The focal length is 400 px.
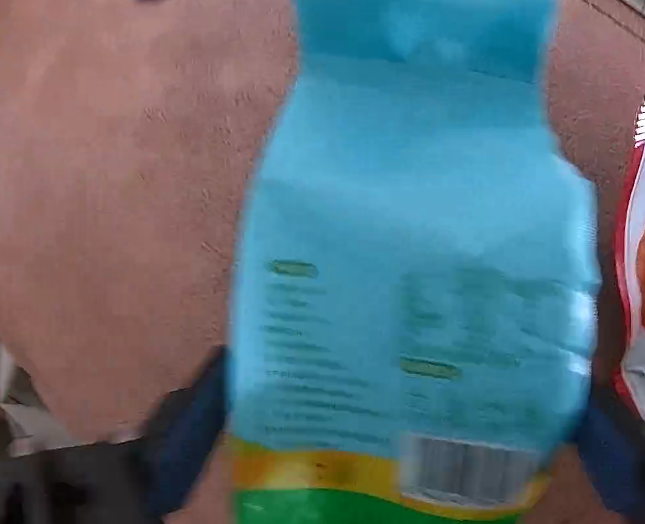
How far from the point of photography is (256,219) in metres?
0.092

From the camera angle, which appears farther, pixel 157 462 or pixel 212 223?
pixel 212 223

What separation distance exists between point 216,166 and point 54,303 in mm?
117

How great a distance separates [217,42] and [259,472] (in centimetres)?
13.7

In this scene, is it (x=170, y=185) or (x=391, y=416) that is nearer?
(x=391, y=416)

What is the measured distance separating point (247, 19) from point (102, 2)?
0.319 ft

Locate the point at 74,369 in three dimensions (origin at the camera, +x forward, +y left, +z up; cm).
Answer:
(16.6, 12.4, -5.4)

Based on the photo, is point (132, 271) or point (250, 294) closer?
point (250, 294)

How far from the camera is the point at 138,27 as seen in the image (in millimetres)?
139

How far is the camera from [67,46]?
0.155 metres

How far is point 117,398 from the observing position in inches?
6.20

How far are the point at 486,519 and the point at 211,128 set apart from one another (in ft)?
0.461

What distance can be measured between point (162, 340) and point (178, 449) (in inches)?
3.07

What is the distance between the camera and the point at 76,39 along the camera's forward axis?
15.3 cm

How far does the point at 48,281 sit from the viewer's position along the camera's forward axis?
0.544 ft

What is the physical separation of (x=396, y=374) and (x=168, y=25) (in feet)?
0.500

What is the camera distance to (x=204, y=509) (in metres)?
0.151

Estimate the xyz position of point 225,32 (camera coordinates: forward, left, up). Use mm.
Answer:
(127, 39, 82)

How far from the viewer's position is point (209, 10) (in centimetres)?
12.8

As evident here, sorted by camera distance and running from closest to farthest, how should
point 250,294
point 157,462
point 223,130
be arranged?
1. point 157,462
2. point 250,294
3. point 223,130

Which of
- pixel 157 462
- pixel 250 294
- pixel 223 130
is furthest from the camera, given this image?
pixel 223 130

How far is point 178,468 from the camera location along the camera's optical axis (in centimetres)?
7.2

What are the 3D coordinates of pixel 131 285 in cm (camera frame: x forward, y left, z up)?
(14.7, 7.7, -1.1)
